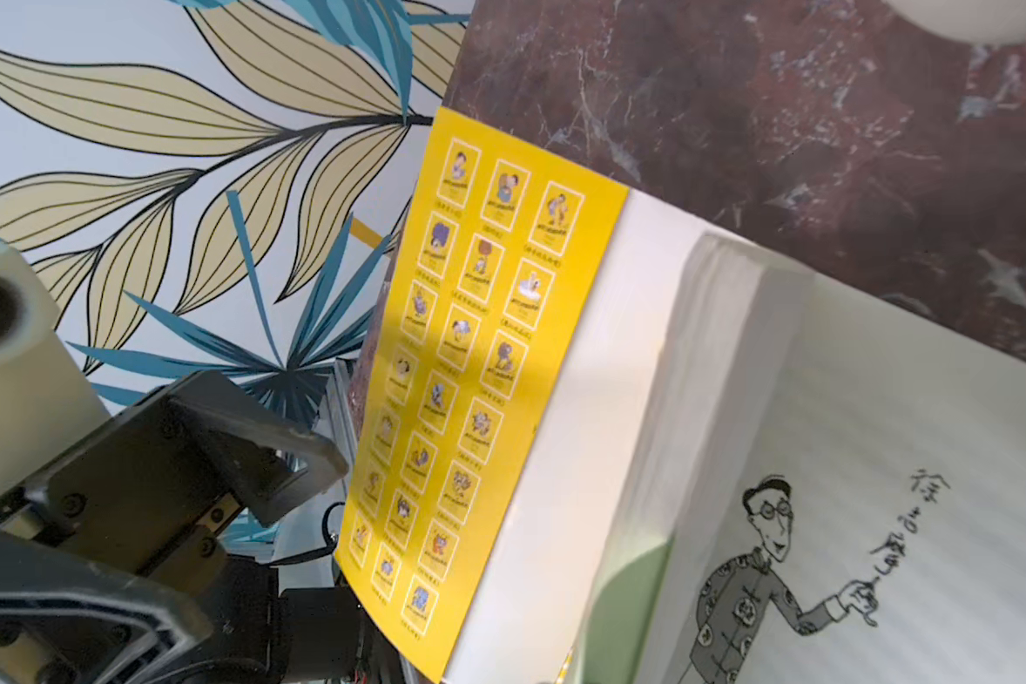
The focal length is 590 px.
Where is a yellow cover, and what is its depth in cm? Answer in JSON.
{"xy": [512, 220], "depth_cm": 22.7}
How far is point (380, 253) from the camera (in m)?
0.64
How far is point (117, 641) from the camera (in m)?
0.19
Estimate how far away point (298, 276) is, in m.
0.62
